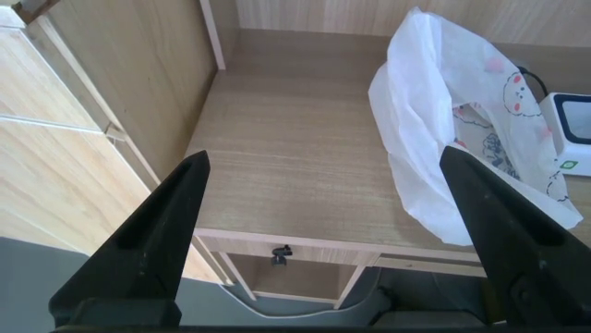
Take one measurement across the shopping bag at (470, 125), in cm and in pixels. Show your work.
Physical size ≈ 22.6 cm
Endpoints: (387, 151), (538, 104)
Size in pixels = √((538 − 387)² + (151 − 104)²) = 158 px
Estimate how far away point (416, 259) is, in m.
0.479
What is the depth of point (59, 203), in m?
0.601
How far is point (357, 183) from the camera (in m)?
0.451
